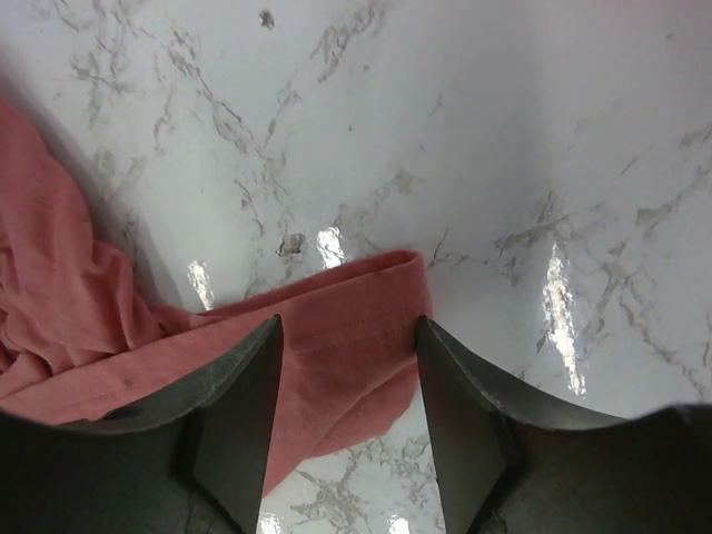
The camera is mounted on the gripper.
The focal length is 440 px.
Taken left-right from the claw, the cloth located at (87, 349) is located 0.11 m left.
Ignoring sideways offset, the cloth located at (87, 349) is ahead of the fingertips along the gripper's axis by 0.01 m.
